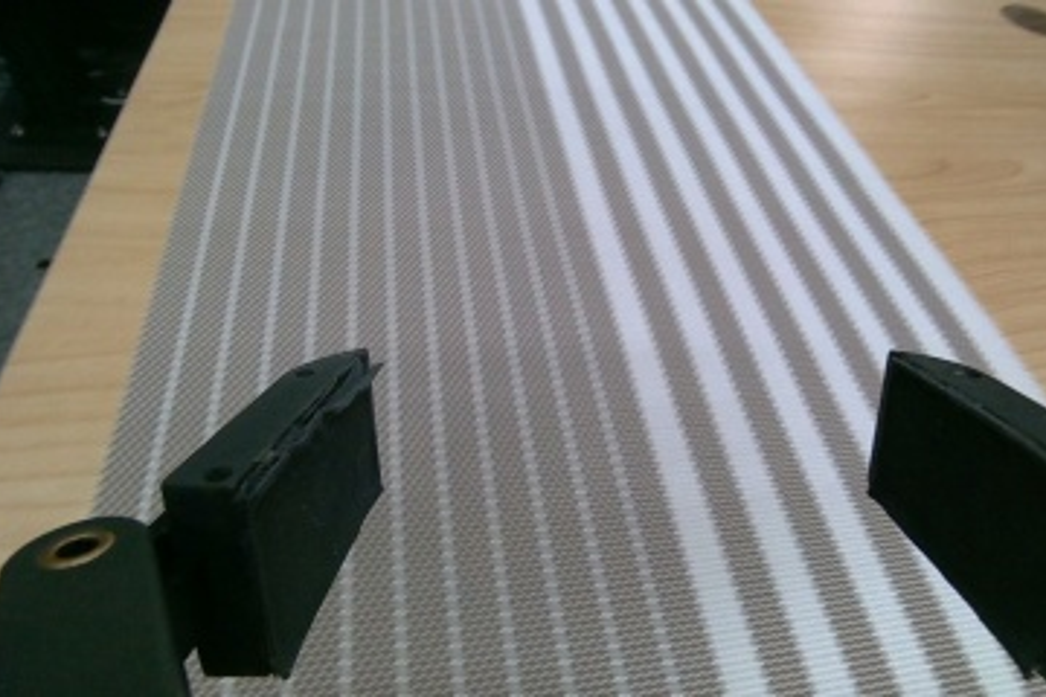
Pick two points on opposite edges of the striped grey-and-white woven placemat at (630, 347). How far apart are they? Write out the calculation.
Physical span ≈ 29.9 cm
Endpoints: (143, 347), (1006, 347)
Span in pixels = 1006 - 143 = 863 px
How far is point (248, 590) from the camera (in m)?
0.065
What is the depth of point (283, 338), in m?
0.199
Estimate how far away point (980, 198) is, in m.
0.297
